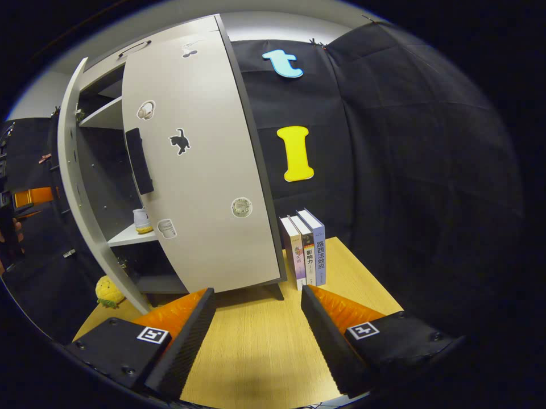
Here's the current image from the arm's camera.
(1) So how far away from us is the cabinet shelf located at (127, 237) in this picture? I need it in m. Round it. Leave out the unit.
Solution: 0.39
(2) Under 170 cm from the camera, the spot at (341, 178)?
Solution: yep
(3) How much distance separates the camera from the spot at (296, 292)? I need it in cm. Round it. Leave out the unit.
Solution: 52
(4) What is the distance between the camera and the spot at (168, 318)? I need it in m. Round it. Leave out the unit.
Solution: 0.08
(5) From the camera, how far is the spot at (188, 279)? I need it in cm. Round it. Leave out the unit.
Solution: 40
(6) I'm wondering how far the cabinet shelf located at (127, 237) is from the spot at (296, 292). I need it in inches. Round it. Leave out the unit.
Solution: 22
